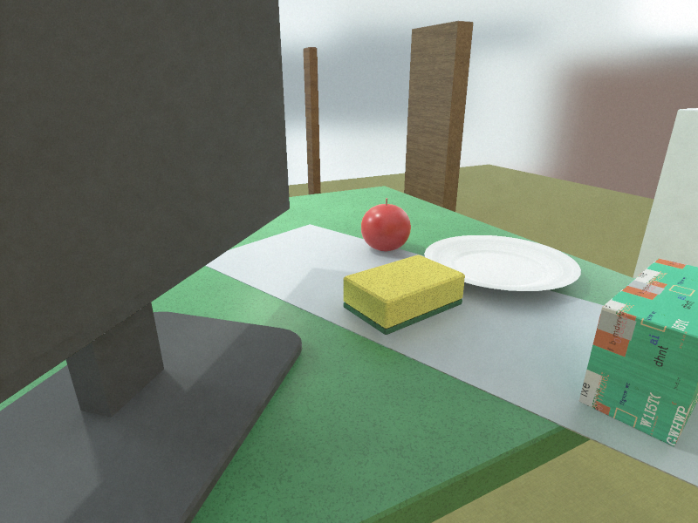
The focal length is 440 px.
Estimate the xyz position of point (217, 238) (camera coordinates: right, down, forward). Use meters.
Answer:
(-0.113, -0.020, 0.377)

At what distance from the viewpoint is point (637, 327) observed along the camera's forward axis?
0.901 ft

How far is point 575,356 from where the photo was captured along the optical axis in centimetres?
37.0

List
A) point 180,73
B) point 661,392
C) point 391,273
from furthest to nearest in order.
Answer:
point 391,273 > point 180,73 > point 661,392

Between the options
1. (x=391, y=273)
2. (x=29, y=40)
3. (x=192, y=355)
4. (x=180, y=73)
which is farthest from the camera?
(x=391, y=273)

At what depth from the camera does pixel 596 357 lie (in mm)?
299

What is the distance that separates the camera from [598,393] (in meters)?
0.304

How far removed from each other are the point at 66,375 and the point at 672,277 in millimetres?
465

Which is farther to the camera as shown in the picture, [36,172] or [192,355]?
[192,355]

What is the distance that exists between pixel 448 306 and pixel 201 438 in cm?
26.6

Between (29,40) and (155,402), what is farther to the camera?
(155,402)

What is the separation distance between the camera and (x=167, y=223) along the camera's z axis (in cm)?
31.0

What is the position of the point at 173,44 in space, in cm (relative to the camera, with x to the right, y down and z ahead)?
(-12.0, -14.8, 29.8)

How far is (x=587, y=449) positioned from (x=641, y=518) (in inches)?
9.56

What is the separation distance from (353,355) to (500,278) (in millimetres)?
227

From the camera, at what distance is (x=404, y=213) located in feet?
1.914

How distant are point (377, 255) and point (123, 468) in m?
0.396

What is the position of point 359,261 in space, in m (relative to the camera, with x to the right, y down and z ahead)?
(0.014, -0.001, 0.569)

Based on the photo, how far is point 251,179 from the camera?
42.6 cm

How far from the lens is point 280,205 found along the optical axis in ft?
1.639

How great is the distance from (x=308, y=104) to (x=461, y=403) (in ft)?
5.416

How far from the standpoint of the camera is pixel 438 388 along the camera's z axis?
1.092ft

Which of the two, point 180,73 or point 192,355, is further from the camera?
point 192,355
